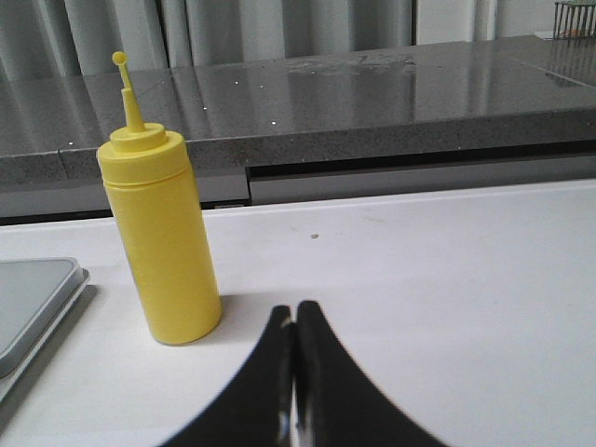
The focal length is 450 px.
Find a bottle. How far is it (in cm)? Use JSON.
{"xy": [150, 185], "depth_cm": 30.9}
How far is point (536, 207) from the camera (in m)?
0.516
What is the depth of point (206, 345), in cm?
36.7
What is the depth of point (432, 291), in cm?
40.1
